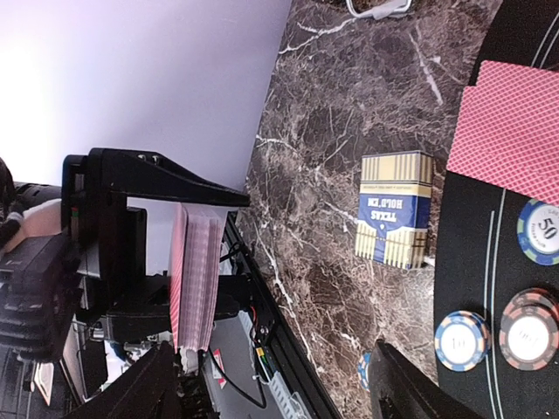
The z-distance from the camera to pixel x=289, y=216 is 42 cm.
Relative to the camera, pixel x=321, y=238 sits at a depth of 34 cm.
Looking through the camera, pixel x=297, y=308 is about 38 cm away.
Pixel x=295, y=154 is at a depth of 41 cm.
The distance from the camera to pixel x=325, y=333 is 32 cm.
